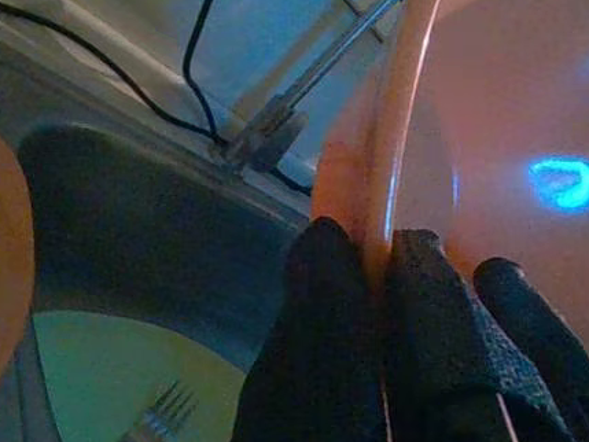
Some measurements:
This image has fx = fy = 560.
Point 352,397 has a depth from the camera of 60 mm.
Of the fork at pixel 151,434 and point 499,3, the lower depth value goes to point 499,3.
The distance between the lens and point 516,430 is 60 mm.
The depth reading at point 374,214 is 88 mm.
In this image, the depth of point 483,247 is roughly 207 mm.
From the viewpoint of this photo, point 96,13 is 470 mm away.
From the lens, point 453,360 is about 63 mm away.
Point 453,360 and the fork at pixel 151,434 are 360 mm apart.
